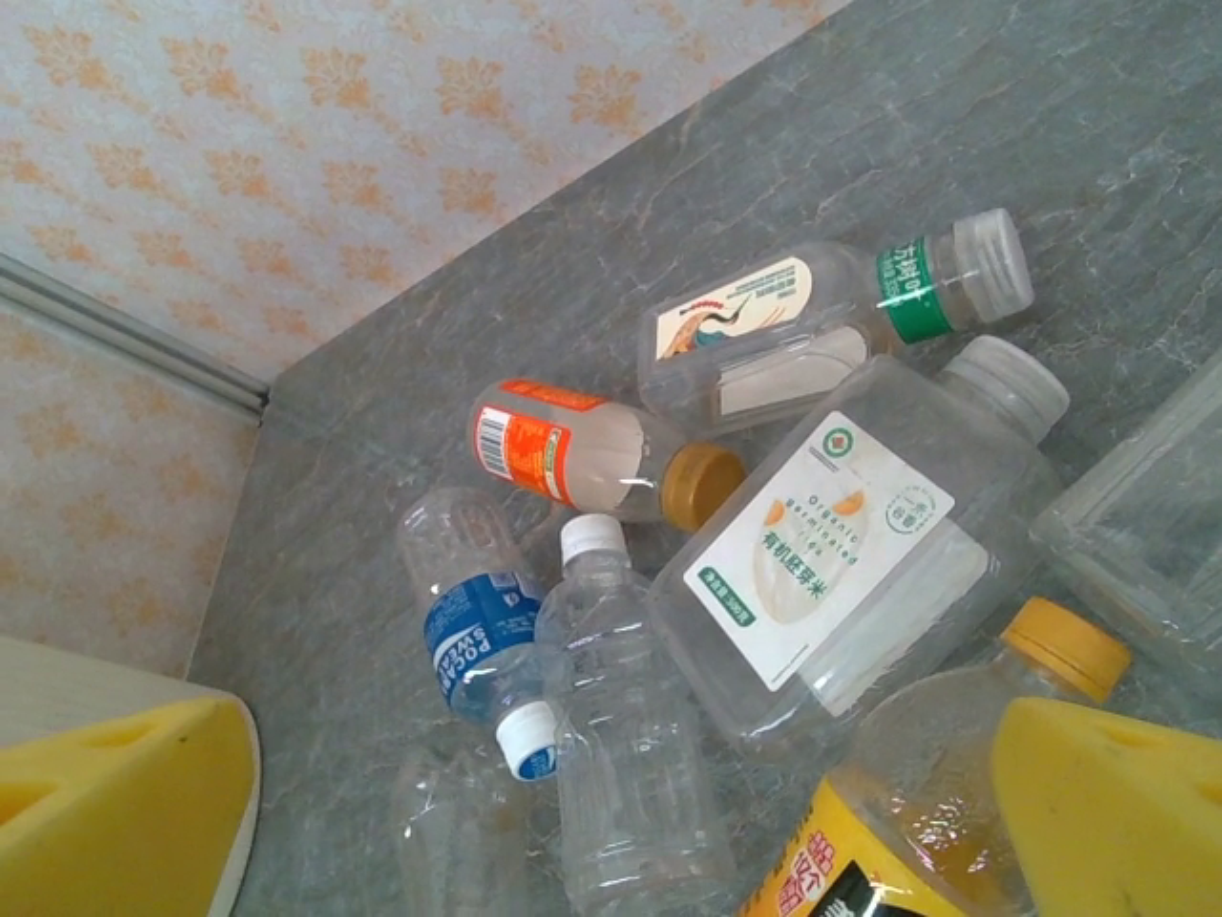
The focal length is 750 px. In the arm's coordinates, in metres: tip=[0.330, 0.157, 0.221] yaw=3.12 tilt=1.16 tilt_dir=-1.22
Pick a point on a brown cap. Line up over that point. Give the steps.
Brown cap: at (703, 488)
Going straight down, the gripper lands at: (1050, 843)
Gap right in the picture ≈ -0.089 m
Gap up in the picture ≈ 0.139 m
Picture right, in the arm's axes = (cos(yaw), sin(yaw)) = (cos(3.12), sin(3.12)) = (-1.000, 0.022)
Picture up, in the arm's axes = (-sin(yaw), cos(yaw)) = (-0.022, -1.000)
Move = gap right × picture right + gap up × picture up = -0.089 × (-1.000, 0.022) + 0.139 × (-0.022, -1.000) = (0.086, -0.141) m
Goal = tip + move = (0.330, 0.157) + (0.086, -0.141) = (0.416, 0.016) m
Distance to move = √(0.086² + (-0.141)²) = 0.165 m
Already lined up (within 0.02 m)? 0.165 ≥ 0.02, so no
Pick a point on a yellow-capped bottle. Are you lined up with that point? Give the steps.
Yellow-capped bottle: at (974, 746)
Going straight down, the gripper lands at: (1050, 843)
Gap right in the picture ≈ -0.002 m
Gap up in the picture ≈ 0.021 m
Picture right, in the arm's axes = (cos(yaw), sin(yaw)) = (cos(3.12), sin(3.12)) = (-1.000, 0.022)
Picture up, in the arm's axes = (-sin(yaw), cos(yaw)) = (-0.022, -1.000)
Move = gap right × picture right + gap up × picture up = -0.002 × (-1.000, 0.022) + 0.021 × (-0.022, -1.000) = (0.002, -0.021) m
Goal = tip + move = (0.330, 0.157) + (0.002, -0.021) = (0.332, 0.136) m
Distance to move = √(0.002² + (-0.021)²) = 0.021 m
Lined up (within 0.02 m)? 0.021 ≥ 0.02, so no
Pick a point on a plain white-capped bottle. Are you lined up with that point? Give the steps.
Plain white-capped bottle: at (621, 709)
Going straight down, the gripper lands at: (1050, 843)
Gap right in the picture ≈ -0.126 m
Gap up in the picture ≈ 0.050 m
Picture right, in the arm's axes = (cos(yaw), sin(yaw)) = (cos(3.12), sin(3.12)) = (-1.000, 0.022)
Picture up, in the arm's axes = (-sin(yaw), cos(yaw)) = (-0.022, -1.000)
Move = gap right × picture right + gap up × picture up = -0.126 × (-1.000, 0.022) + 0.050 × (-0.022, -1.000) = (0.125, -0.053) m
Goal = tip + move = (0.330, 0.157) + (0.125, -0.053) = (0.455, 0.104) m
Distance to move = √(0.125² + (-0.053)²) = 0.136 m
Lined up (within 0.02 m)? 0.136 ≥ 0.02, so no
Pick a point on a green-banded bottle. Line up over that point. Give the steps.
Green-banded bottle: at (821, 316)
Going straight down, the gripper lands at: (1050, 843)
Gap right in the picture ≈ -0.017 m
Gap up in the picture ≈ 0.184 m
Picture right, in the arm's axes = (cos(yaw), sin(yaw)) = (cos(3.12), sin(3.12)) = (-1.000, 0.022)
Picture up, in the arm's axes = (-sin(yaw), cos(yaw)) = (-0.022, -1.000)
Move = gap right × picture right + gap up × picture up = -0.017 × (-1.000, 0.022) + 0.184 × (-0.022, -1.000) = (0.013, -0.184) m
Goal = tip + move = (0.330, 0.157) + (0.013, -0.184) = (0.343, -0.027) m
Distance to move = √(0.013² + (-0.184)²) = 0.184 m
Already lined up (within 0.02 m)? 0.184 ≥ 0.02, so no
